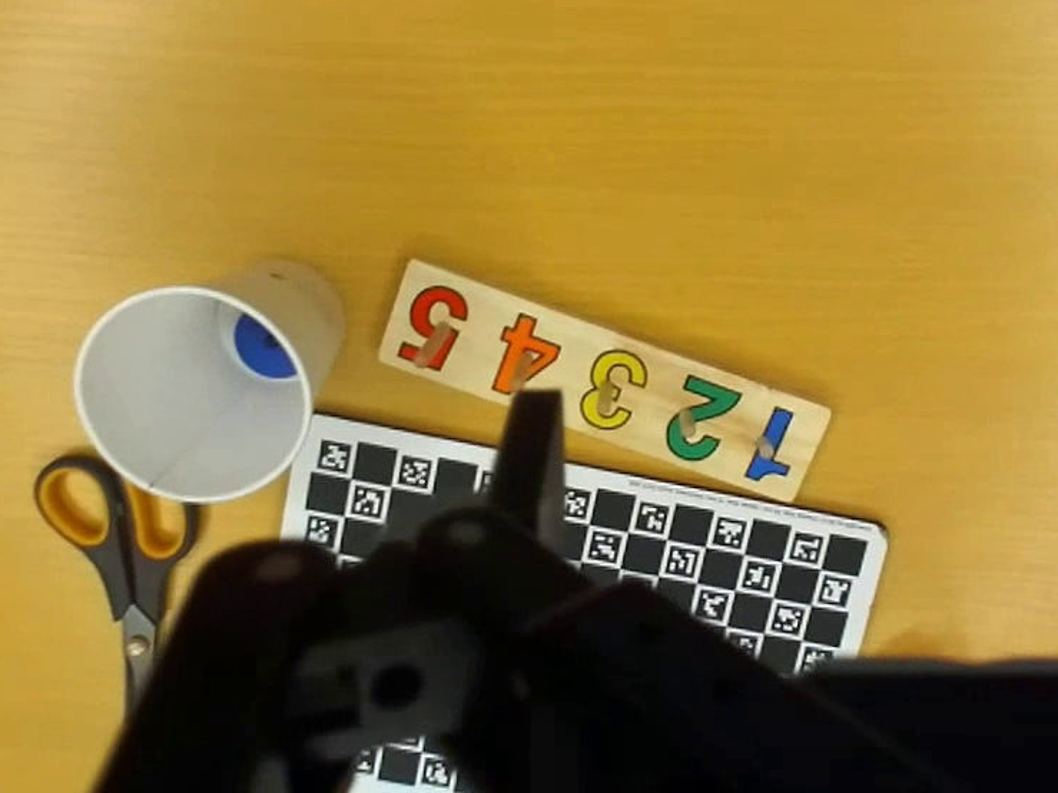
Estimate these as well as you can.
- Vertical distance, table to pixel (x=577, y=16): 0.0 inches.
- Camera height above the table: 19.1 inches.
